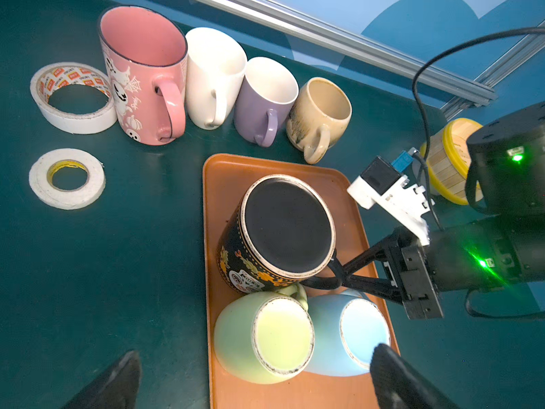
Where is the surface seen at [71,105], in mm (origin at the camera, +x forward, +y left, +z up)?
(296, 272, 124)

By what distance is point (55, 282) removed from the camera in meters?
0.211

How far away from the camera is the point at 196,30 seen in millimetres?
306

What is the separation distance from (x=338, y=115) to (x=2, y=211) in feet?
1.527

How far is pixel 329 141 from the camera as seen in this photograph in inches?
15.80

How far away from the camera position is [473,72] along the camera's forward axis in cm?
68.7

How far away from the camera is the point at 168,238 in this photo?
27.6cm

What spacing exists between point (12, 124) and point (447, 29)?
0.825m

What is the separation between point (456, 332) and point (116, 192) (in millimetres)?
576

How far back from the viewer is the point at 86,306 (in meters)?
0.213

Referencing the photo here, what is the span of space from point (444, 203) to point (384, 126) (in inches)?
8.51

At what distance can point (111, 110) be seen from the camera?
0.295m

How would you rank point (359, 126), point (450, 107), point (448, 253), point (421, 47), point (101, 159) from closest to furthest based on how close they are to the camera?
point (448, 253) → point (101, 159) → point (359, 126) → point (421, 47) → point (450, 107)

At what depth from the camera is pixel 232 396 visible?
0.233 m

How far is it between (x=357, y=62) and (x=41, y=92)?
61.7 cm

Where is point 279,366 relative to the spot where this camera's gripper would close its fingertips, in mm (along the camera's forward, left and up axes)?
(80, -13, -61)

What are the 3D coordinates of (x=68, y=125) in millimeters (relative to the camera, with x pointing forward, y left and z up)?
(272, 256, 92)

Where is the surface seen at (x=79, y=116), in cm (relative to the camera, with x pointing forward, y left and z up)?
(27.2, 23.9, 10.2)

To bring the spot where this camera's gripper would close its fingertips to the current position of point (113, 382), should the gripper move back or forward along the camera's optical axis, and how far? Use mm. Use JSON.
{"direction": "back", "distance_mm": 25}

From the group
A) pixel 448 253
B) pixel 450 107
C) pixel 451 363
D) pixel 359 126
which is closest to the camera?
pixel 448 253

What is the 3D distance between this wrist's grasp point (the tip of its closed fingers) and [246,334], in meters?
0.101

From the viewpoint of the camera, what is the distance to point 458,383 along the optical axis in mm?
365

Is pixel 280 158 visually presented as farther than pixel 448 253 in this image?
Yes

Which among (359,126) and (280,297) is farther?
(359,126)

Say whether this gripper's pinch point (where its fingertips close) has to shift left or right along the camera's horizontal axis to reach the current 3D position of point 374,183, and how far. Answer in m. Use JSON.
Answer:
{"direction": "right", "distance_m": 0.104}

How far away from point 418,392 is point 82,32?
0.538 meters

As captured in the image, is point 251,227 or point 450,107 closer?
point 251,227
